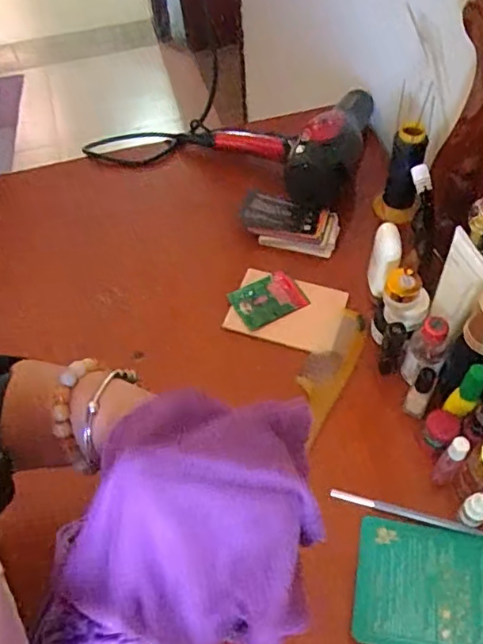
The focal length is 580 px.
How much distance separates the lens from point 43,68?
2284mm

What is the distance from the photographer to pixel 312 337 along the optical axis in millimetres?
621

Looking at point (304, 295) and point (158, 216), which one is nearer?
point (304, 295)

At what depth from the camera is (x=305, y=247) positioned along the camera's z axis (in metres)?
0.68

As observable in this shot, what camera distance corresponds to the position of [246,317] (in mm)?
640

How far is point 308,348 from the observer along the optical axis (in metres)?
0.62

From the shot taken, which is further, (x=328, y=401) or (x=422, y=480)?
(x=328, y=401)

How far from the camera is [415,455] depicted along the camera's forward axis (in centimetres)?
54.2

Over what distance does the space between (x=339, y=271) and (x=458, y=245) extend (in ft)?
1.03

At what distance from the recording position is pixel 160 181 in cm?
82.3

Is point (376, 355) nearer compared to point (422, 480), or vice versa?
point (422, 480)

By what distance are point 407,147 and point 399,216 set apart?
3.53 inches

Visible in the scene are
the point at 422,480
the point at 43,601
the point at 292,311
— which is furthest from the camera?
the point at 292,311

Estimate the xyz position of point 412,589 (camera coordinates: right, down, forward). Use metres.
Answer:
(0.138, 0.216, 0.467)

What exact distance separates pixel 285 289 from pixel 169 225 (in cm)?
27.7

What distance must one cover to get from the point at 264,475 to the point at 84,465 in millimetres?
131

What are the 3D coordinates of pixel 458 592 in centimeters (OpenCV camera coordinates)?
(17.2, 21.4, 45.8)

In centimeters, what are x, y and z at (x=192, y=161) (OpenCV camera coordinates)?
(-6.8, -22.5, 80.0)

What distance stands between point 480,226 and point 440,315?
0.293ft

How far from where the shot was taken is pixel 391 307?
0.56 metres

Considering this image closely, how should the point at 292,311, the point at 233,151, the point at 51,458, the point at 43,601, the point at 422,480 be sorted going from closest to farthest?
the point at 51,458, the point at 43,601, the point at 422,480, the point at 292,311, the point at 233,151

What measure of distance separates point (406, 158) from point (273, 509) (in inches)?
20.00

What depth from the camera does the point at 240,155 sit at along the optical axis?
2.549 feet
